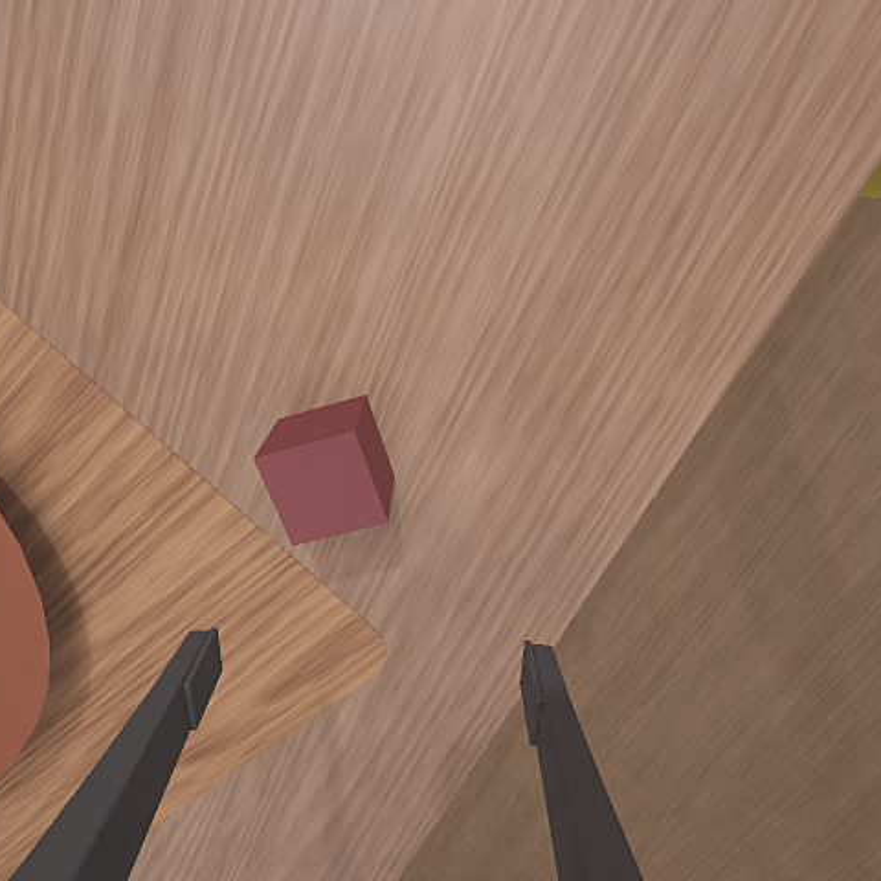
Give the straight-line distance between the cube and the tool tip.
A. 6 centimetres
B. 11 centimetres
A.
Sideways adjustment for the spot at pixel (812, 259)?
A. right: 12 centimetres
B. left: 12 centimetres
A.
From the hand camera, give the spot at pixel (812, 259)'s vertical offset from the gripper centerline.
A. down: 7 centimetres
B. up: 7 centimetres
B.
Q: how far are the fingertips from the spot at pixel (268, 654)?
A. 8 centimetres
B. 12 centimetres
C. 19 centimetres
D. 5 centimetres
B.
